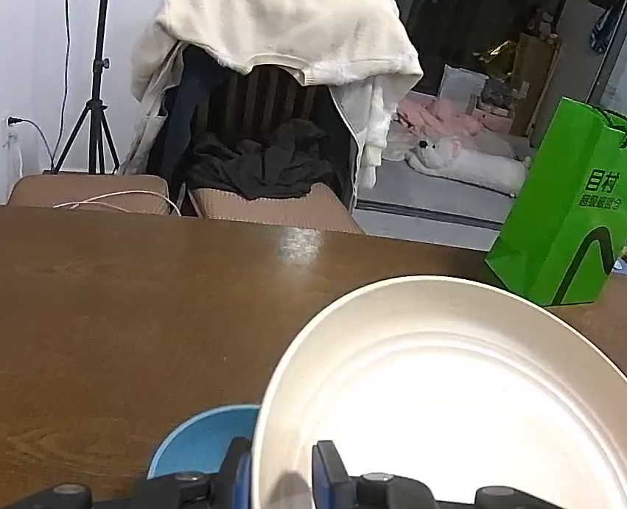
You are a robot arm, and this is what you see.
From the look of it, the spot at (447, 150) is 2.92 m from the camera.
From the look of it, the spot at (360, 188) is 1.57 m from the camera.
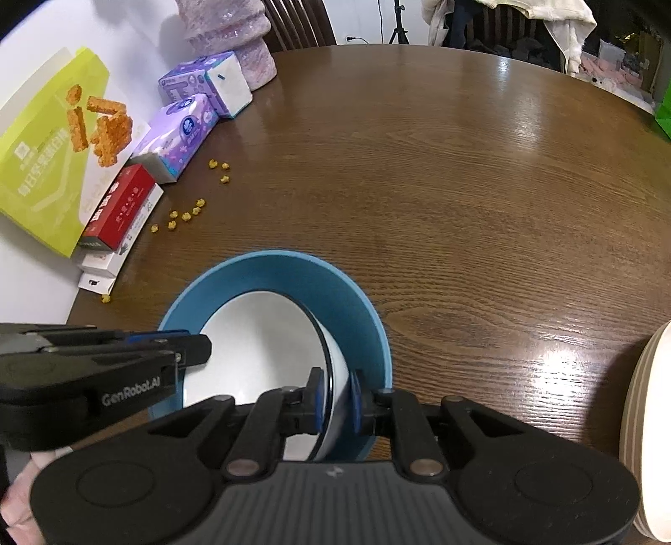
From the look of it, the spot at (178, 475) is 0.05 m from the camera.
From the look of it, the spot at (125, 177) is 0.30 m from the camera.
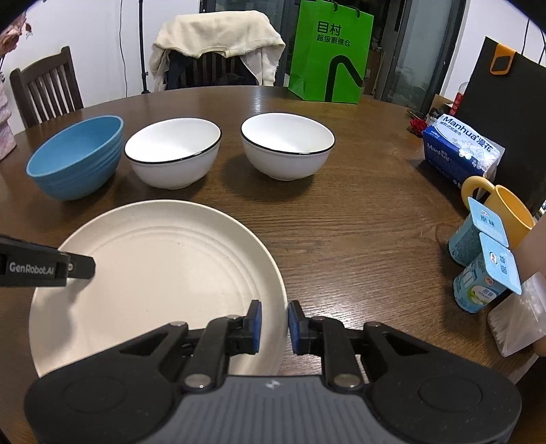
From the look of it, the spot at (312, 96) is 0.55 m from the camera.
From the look of it, the spot at (77, 268) is 0.15 m from the camera.
